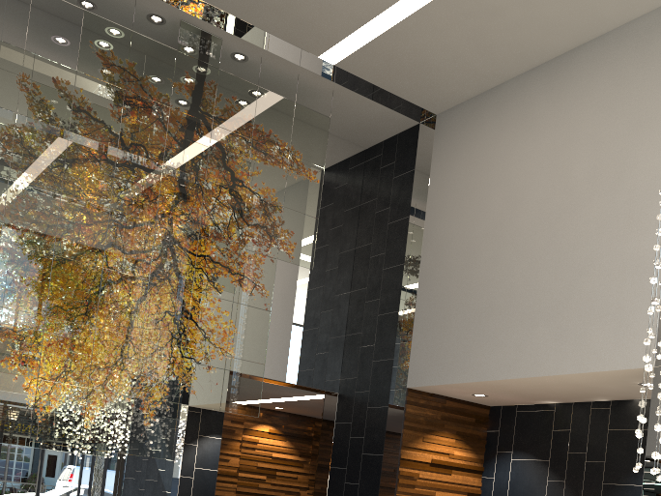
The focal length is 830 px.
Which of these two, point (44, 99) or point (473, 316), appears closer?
point (44, 99)

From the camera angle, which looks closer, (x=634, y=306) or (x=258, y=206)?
(x=634, y=306)

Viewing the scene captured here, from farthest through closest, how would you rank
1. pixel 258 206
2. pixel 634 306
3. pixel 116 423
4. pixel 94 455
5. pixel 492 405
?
pixel 492 405, pixel 258 206, pixel 94 455, pixel 116 423, pixel 634 306

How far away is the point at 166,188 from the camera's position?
8627 mm

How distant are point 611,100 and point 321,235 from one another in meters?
3.92

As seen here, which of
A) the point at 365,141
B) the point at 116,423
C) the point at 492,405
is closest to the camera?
the point at 116,423

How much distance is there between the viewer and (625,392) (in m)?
7.91

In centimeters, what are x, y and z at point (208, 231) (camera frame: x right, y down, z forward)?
(-123, -14, 879)

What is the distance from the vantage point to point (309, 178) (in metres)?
9.60

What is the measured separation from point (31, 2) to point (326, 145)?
10.4 feet

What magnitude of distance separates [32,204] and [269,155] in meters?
2.56

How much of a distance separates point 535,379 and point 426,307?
1865mm

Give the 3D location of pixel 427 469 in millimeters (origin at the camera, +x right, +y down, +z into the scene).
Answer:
(1104, 2455, 9217)

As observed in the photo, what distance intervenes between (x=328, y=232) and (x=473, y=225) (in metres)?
2.24

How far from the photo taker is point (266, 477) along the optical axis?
12.8 m

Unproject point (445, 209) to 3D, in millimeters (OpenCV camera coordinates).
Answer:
(1272, -404, 9580)

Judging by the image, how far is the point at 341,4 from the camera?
8486 mm

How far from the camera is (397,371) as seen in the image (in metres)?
9.50

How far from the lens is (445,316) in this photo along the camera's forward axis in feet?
29.7

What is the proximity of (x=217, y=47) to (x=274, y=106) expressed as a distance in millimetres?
783

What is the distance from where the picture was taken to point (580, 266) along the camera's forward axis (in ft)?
25.2

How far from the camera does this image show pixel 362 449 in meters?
9.66

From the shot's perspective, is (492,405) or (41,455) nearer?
(41,455)
